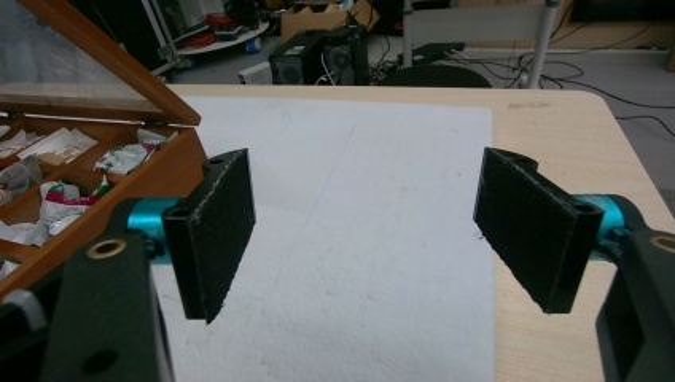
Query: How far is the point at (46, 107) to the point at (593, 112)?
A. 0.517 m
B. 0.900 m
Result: A
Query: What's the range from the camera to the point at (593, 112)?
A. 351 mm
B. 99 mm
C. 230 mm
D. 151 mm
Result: A
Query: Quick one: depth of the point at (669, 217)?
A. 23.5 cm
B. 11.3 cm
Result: A
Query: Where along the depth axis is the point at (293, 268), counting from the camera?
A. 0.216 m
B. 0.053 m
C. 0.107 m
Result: A
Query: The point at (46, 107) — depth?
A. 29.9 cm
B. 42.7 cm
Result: A
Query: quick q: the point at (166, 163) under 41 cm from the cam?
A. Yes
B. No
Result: A
